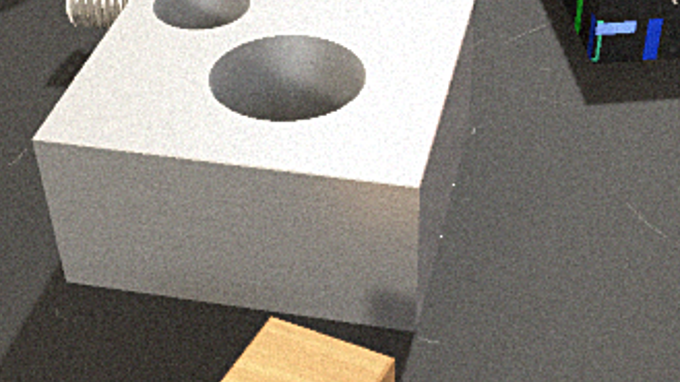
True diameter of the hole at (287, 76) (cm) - 4.4 cm
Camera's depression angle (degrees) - 38°
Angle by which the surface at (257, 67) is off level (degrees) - 90°
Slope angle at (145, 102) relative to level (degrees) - 0°
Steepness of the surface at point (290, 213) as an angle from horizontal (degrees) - 90°
